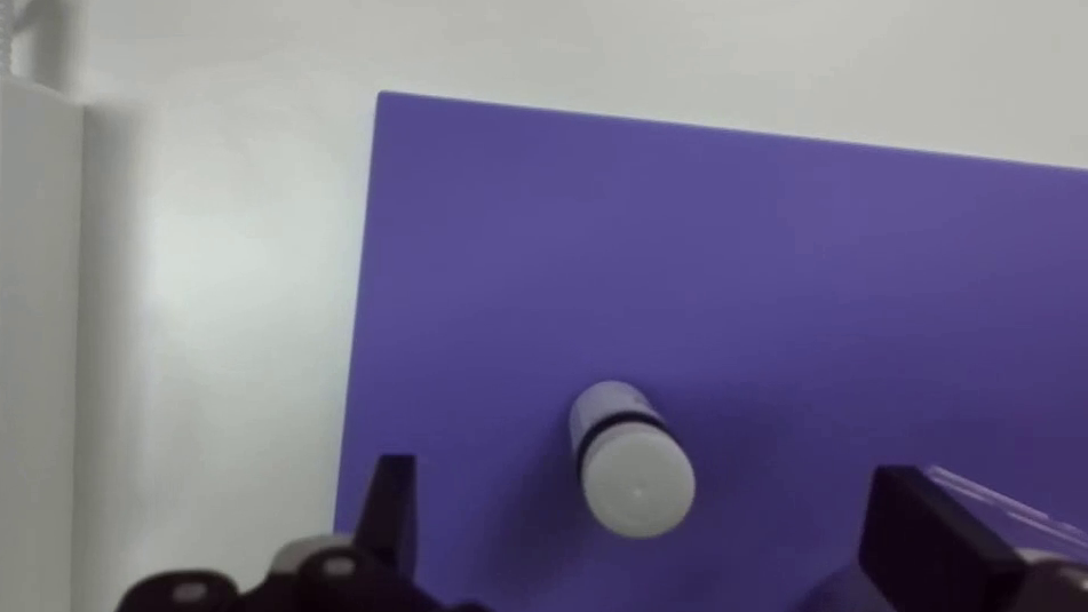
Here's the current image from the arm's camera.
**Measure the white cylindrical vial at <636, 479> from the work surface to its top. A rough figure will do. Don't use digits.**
eighty-two millimetres

